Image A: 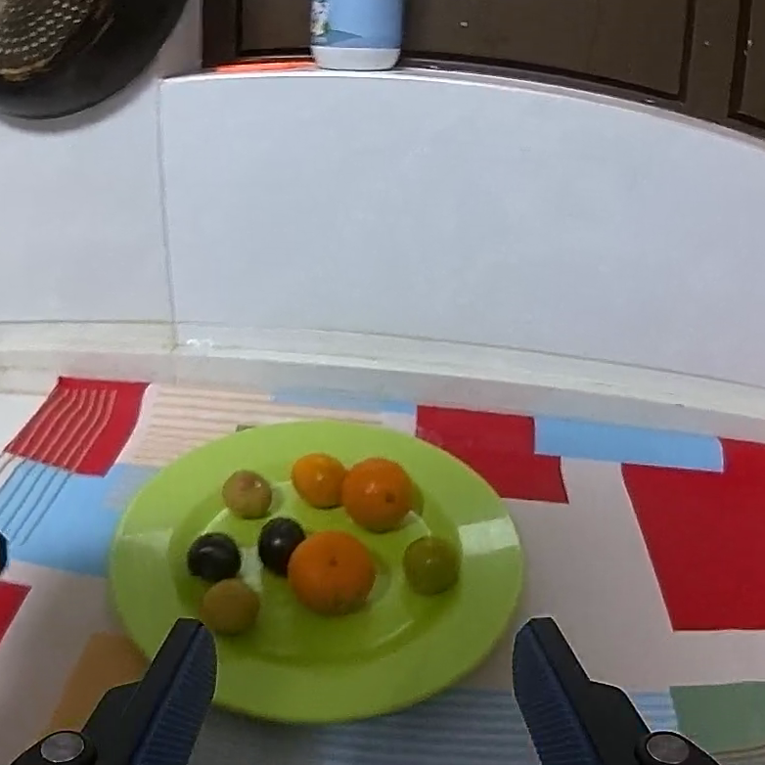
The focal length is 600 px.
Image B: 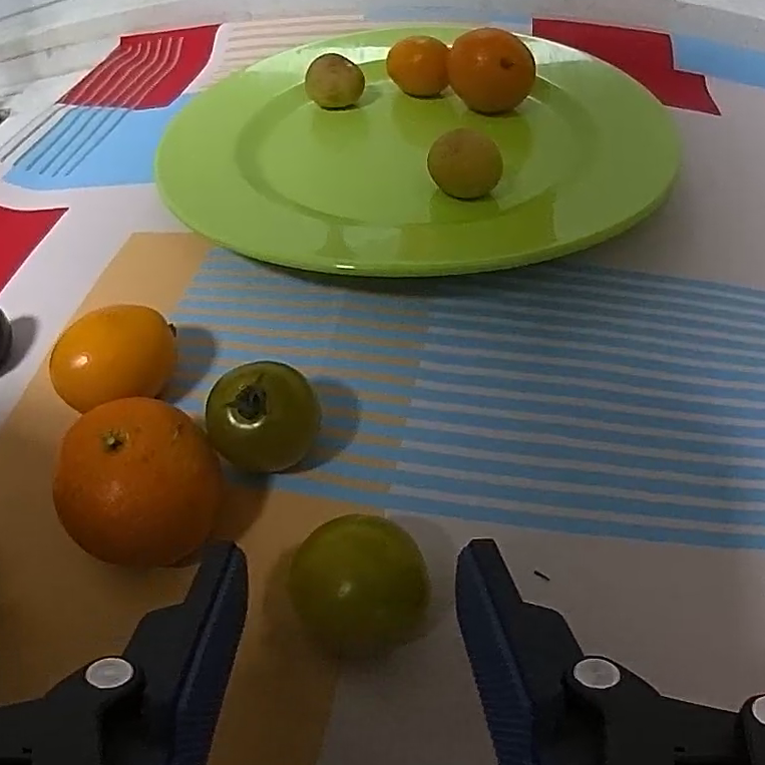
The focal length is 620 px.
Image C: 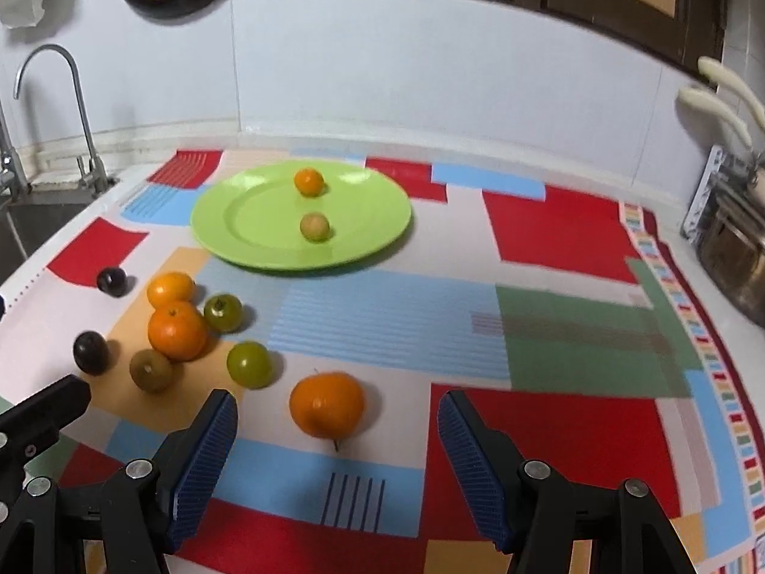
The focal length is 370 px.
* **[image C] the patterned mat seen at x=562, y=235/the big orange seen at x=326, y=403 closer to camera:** big orange
